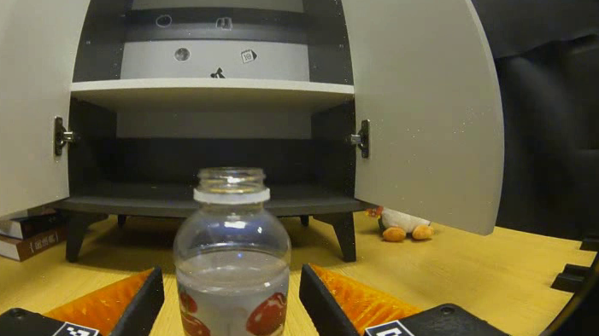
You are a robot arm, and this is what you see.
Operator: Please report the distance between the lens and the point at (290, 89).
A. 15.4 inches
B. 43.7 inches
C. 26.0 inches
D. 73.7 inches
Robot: A
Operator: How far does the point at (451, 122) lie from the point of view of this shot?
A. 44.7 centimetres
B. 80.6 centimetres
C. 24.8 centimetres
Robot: C
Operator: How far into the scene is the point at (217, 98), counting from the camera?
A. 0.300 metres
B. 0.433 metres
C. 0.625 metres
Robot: B
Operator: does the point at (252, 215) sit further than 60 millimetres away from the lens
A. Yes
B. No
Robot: A
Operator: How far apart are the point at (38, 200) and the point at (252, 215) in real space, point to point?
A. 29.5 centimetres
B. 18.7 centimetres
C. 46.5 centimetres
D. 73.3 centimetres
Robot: A
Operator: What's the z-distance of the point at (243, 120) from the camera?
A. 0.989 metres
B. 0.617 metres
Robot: B
